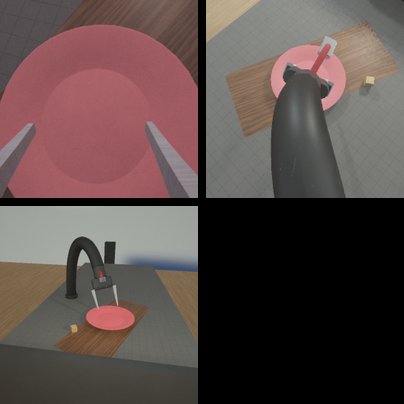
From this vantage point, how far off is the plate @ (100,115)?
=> It's 220 mm away.
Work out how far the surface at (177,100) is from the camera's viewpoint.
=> It's roughly 194 mm from the lens.
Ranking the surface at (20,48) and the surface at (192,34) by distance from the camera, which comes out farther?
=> the surface at (20,48)
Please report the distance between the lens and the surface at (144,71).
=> Estimated at 212 mm.
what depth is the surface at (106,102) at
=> I'd estimate 221 mm.
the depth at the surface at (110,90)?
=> I'd estimate 223 mm.
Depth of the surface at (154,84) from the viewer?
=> Around 207 mm.
